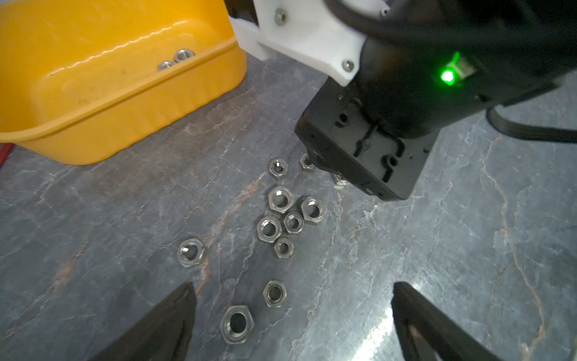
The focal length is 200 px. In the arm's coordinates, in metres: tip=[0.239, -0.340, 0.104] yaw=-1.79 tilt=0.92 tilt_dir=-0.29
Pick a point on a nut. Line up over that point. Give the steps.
Nut: pixel (237, 324)
Spot straight below the gripper: (282, 287)
Gap right in the image ~ -0.036 m
Gap up in the image ~ -0.024 m
Image right, in the arm's axes = (cos(yaw), sin(yaw)) = (cos(-1.79), sin(-1.79)) = (-0.217, -0.976)
Image up, in the arm's axes = (-sin(yaw), cos(yaw)) = (0.976, -0.217)
Move = gap right * image right + gap up * image up = -0.036 * (-0.217, -0.976) + (-0.024) * (0.976, -0.217) = (-0.016, 0.040) m
Target = tip + move = (0.239, -0.340) + (-0.016, 0.040) = (0.223, -0.300) m
Length of the move = sqrt((-0.016)**2 + 0.040**2) = 0.043 m
Lined up before the move (within 0.02 m)? 0.043 >= 0.02, so no
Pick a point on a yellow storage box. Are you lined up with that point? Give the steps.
Yellow storage box: pixel (87, 95)
Spot straight below the gripper: (282, 287)
Gap right in the image ~ -0.228 m
Gap up in the image ~ 0.187 m
Image right, in the arm's axes = (cos(yaw), sin(yaw)) = (cos(-1.79), sin(-1.79)) = (-0.217, -0.976)
Image up, in the arm's axes = (-sin(yaw), cos(yaw)) = (0.976, -0.217)
Move = gap right * image right + gap up * image up = -0.228 * (-0.217, -0.976) + 0.187 * (0.976, -0.217) = (0.232, 0.182) m
Target = tip + move = (0.239, -0.340) + (0.232, 0.182) = (0.471, -0.158) m
Length of the move = sqrt(0.232**2 + 0.182**2) = 0.295 m
Lined up (within 0.02 m)? 0.295 >= 0.02, so no
